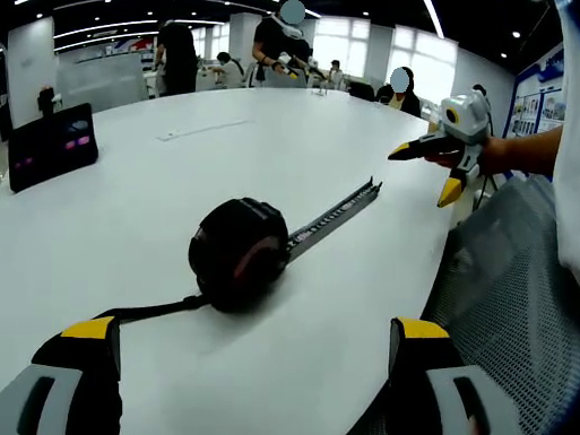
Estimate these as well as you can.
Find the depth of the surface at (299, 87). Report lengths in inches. 60.9 inches
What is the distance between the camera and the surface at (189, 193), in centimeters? 32.6 centimeters
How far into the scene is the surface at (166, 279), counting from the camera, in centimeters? 20.8 centimeters
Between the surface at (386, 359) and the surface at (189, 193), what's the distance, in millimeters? 324 millimeters
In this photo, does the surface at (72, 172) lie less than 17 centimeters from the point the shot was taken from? No
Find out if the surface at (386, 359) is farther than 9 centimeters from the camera Yes
